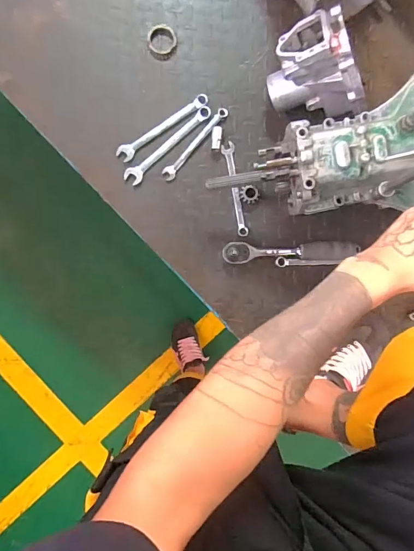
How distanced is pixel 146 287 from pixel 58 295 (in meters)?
0.354

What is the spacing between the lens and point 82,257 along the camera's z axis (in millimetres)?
1504

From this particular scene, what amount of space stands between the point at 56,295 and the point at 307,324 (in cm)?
136.3

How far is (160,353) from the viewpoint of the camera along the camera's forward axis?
56.61 inches

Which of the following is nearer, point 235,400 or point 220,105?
point 235,400

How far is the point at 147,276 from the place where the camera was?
1.473m

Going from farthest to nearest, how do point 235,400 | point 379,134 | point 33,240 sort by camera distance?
1. point 33,240
2. point 379,134
3. point 235,400

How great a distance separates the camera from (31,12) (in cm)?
69.6

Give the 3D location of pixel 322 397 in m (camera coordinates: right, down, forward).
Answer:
(0.177, 0.187, 0.584)

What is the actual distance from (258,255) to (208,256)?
0.092 m

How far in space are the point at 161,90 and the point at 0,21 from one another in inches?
12.21

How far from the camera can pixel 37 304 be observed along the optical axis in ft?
4.904

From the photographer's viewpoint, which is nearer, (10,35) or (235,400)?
(235,400)

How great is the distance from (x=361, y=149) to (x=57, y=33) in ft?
1.904

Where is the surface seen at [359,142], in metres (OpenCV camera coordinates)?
(0.208, -0.182, 0.521)

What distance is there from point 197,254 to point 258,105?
0.999ft

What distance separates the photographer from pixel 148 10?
2.282 feet

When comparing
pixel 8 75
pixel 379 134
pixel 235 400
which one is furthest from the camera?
pixel 8 75

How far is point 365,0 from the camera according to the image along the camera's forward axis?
0.701m

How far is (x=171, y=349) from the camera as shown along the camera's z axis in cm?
137.9

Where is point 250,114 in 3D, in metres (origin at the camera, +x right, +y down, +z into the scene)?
(0.081, -0.303, 0.717)

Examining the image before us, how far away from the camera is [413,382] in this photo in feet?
1.500

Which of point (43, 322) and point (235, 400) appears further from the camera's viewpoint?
point (43, 322)
